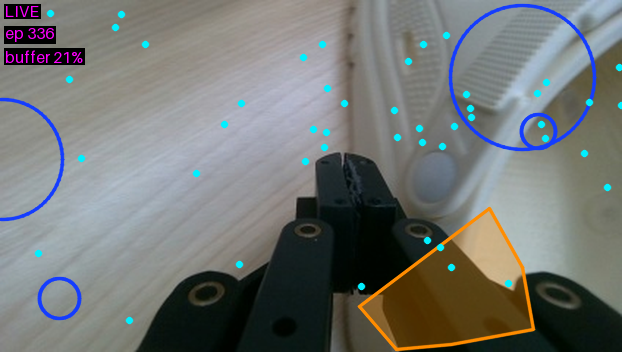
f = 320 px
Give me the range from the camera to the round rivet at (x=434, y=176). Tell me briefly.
9.5 centimetres from the camera.
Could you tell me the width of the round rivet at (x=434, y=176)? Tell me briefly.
1.3 centimetres
